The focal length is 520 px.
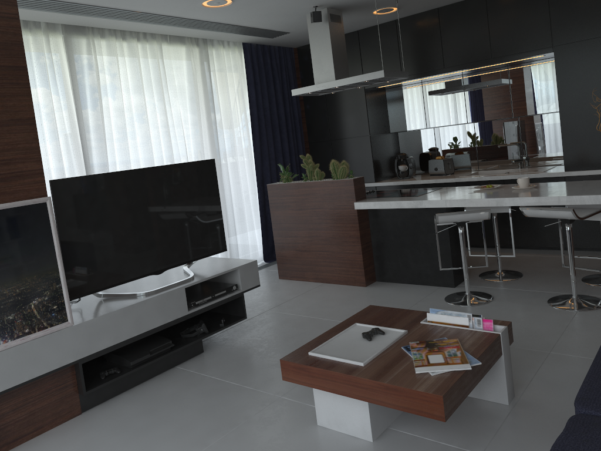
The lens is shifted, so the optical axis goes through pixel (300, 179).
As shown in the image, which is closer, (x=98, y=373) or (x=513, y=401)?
(x=513, y=401)

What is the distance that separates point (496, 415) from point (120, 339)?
203cm

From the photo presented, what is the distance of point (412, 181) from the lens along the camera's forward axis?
19.1 feet

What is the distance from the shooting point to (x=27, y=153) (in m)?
2.69

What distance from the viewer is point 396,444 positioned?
2.21m

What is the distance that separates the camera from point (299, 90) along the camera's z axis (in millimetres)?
5048

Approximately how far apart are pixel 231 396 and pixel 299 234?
228 centimetres

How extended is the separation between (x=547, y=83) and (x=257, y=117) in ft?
10.2

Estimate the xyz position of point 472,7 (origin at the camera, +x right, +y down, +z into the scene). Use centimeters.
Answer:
(171, -171, 518)

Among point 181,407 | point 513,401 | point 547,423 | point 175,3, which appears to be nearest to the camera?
point 547,423

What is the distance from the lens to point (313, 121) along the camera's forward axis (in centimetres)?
660

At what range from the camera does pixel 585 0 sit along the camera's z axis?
4.56 meters

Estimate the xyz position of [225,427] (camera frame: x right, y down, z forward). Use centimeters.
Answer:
(-37, 120, 252)

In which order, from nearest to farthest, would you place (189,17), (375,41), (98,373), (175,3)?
1. (98,373)
2. (175,3)
3. (189,17)
4. (375,41)

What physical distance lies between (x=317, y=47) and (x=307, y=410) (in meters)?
3.39

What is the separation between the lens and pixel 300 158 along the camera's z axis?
667 cm

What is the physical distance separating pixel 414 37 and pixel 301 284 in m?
2.89

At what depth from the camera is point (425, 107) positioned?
6139 mm

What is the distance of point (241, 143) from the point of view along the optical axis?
592cm

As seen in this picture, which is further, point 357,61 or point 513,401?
point 357,61

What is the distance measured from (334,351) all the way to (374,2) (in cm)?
353

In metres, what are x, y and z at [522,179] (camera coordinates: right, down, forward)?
(1.71, 0.00, 3.99)

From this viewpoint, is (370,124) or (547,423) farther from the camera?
(370,124)
